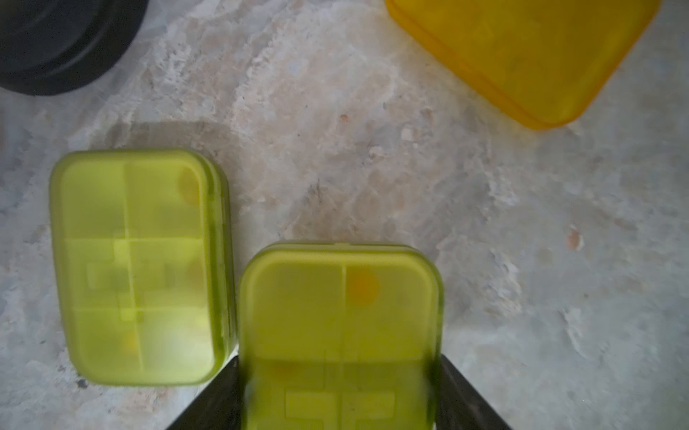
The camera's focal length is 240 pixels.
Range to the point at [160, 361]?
Roughly 4.2 in.
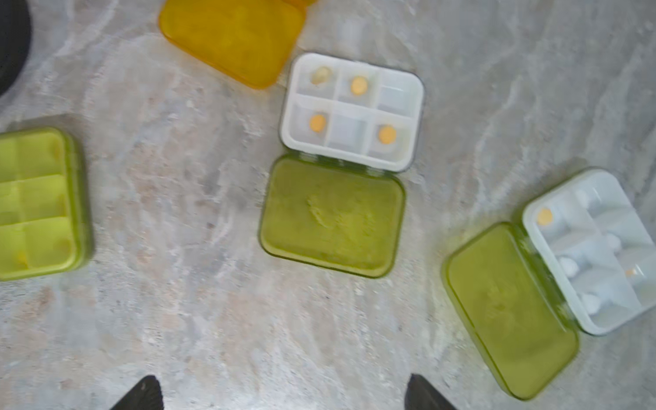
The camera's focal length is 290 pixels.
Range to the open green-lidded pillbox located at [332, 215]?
Roughly 8.9 in.
